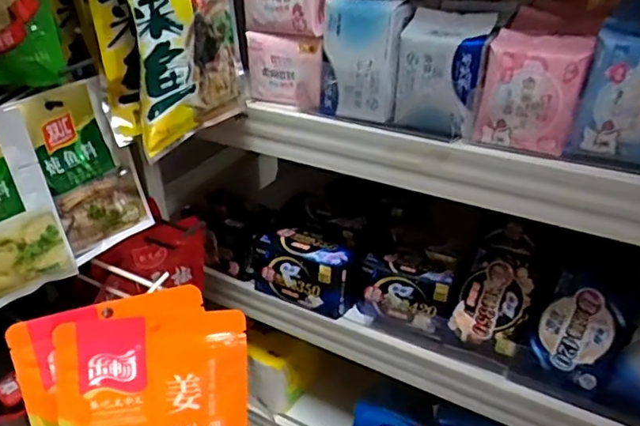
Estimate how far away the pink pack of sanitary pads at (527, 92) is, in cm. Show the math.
Opposite edges: (546, 34), (522, 150)
Actual size ≈ 11.8 cm
Apparent size = √((546 − 522)² + (150 − 34)²) = 118 px
Focal length ≈ 570 px
Distance from the camera = focal length × actual size / apparent size = 570 × 11.8 / 118 = 57.0 cm
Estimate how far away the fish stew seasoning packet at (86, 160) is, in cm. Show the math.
Opposite edges: (48, 89), (119, 242)
Actual size ≈ 17.2 cm
Apparent size = √((119 − 48)² + (242 − 89)²) = 169 px
Distance from the camera = focal length × actual size / apparent size = 570 × 17.2 / 169 = 58.0 cm
